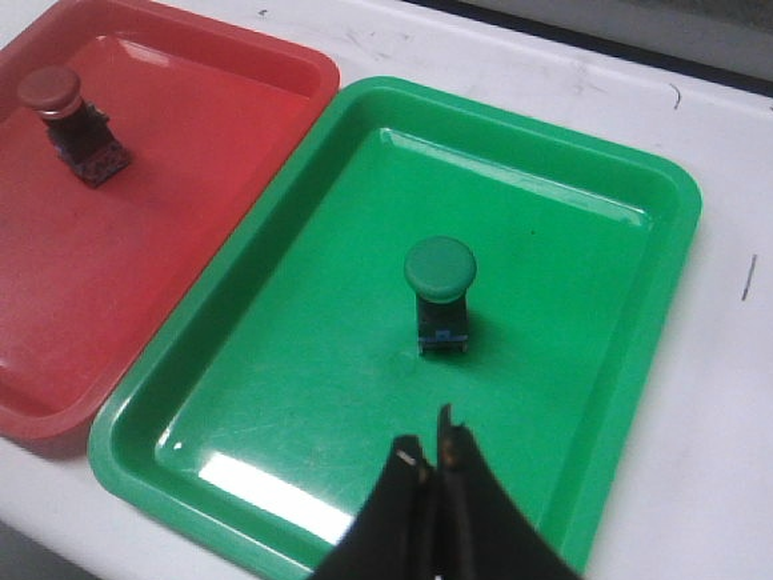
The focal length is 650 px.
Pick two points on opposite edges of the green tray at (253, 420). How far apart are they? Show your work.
Physical size ~ 31.3 cm
Edges: (316, 563), (468, 100)
Apparent size = sqrt((468 - 316)**2 + (563 - 100)**2) = 487 px
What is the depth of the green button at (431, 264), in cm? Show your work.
Physical size ~ 3.7 cm
Edges: (408, 253), (470, 284)
Apparent size = sqrt((470 - 408)**2 + (284 - 253)**2) = 69 px
Depth = focal length * physical size / apparent size = 650 * 3.7 / 69 = 34.9 cm
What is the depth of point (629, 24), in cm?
50.5
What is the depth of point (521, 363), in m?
0.39
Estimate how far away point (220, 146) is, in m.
0.48
